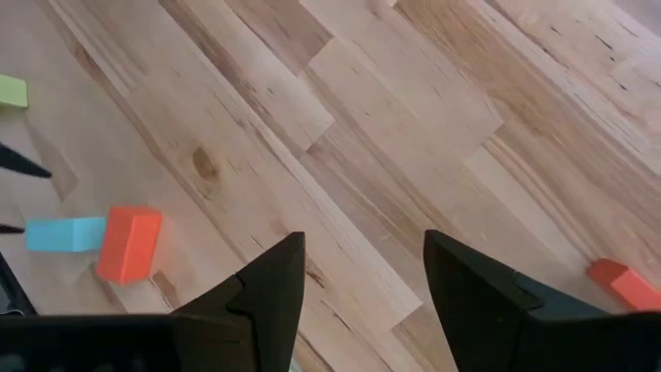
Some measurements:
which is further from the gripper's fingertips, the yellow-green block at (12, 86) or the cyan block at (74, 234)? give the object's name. the yellow-green block
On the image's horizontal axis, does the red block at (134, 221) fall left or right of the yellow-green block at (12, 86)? right
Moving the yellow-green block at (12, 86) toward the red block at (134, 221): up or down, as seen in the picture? down
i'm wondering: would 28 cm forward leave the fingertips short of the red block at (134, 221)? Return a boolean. false
